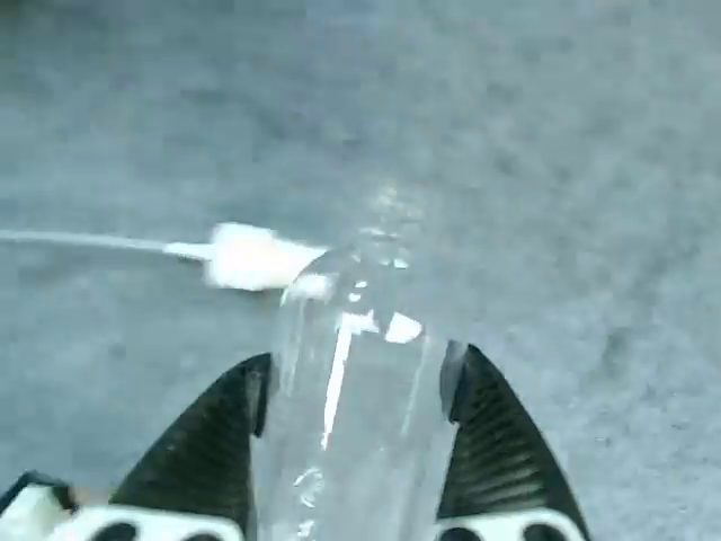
Input: distance camera the grey desk located at <541, 135>
Measure in cm. Number only.
Output: 17.5
Input: How much distance separates the camera from the point at <693, 212>, in cm? Number only.
Output: 18.4
Input: For this photo, is the point at <666, 309> or the point at <251, 90> closer to the camera?
Output: point at <251, 90>
Input: Report the point-to-point distance between the point at <666, 309> and the grey desk located at <541, 135>. Measure in cm. Number only.
Output: 8.6
Input: If I drew a straight line from the point at <81, 522> to the point at <674, 424>, how long would it be, in cm? Number only.
Output: 22.6
Input: How much is the distance from the point at <693, 212> to the point at <251, 90>, in cm? Number only.
Output: 16.1
Input: What's the range from the camera to the point at <365, 214>, in cm? Number only.
Output: 18.4
Input: Which is closest to the camera between the point at <81, 522> and the point at <302, 126>?
Output: point at <81, 522>
